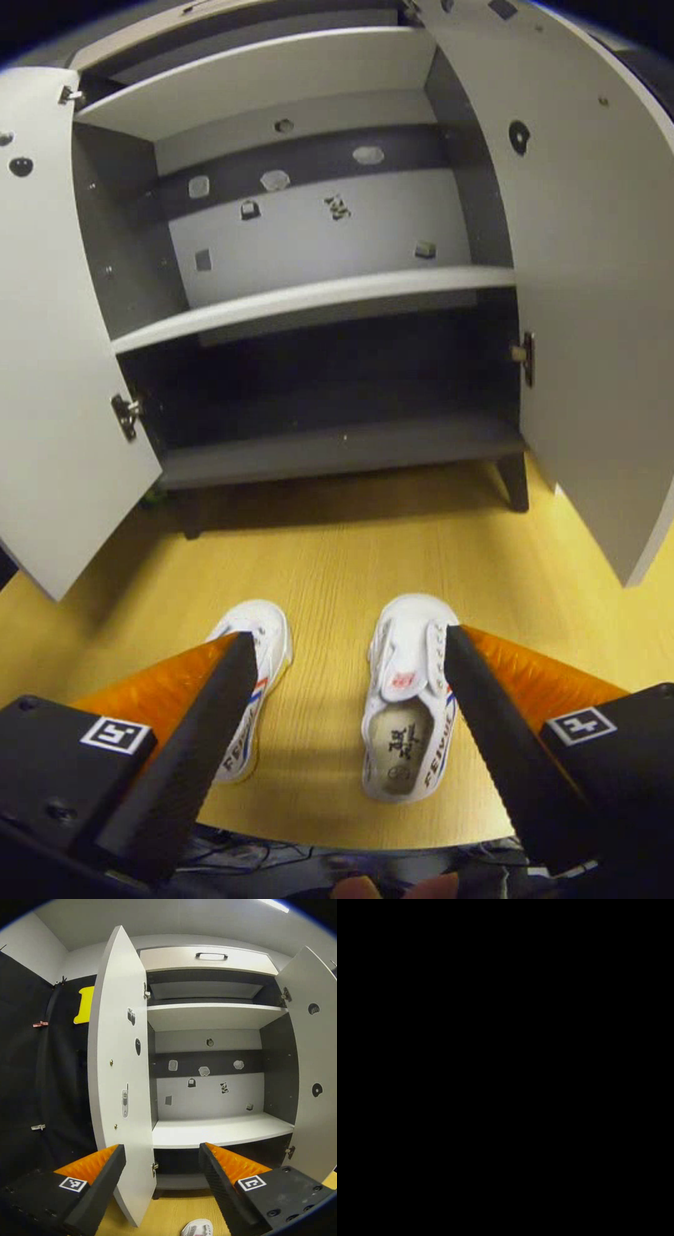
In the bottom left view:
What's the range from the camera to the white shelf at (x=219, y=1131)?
Its depth is about 18.8 inches.

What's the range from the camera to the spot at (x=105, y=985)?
Its depth is about 7.3 inches.

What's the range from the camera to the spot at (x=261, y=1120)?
Its depth is about 20.4 inches.

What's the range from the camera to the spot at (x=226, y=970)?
Its depth is about 17.7 inches.

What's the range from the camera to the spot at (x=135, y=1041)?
Its depth is about 12.6 inches.

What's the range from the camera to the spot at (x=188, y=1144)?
Its depth is about 15.6 inches.

